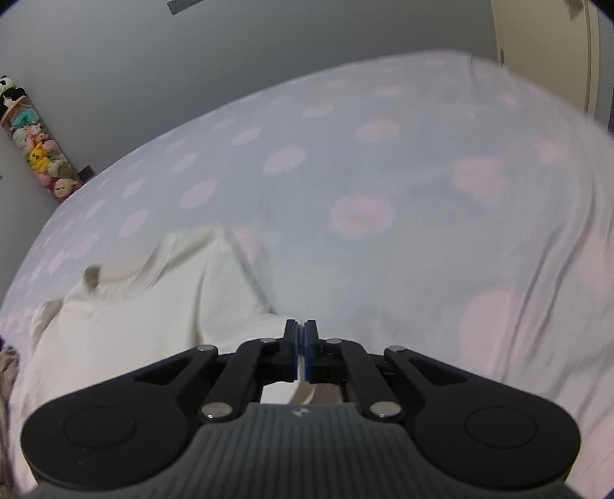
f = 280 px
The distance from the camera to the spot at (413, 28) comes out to 1010 millimetres.
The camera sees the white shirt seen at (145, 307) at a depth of 334 millimetres.
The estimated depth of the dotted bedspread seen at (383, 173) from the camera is 352 millimetres.
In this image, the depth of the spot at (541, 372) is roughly 155 millimetres.
